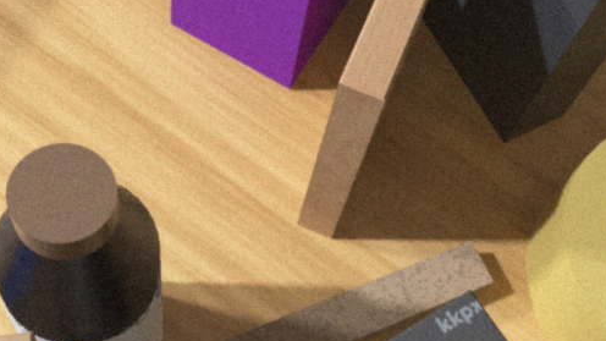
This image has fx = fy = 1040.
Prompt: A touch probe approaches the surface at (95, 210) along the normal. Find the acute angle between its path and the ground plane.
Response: about 90°

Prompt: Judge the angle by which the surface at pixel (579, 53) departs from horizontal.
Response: about 90°

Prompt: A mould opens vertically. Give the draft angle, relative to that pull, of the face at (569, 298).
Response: about 0°

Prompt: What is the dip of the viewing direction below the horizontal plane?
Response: about 64°

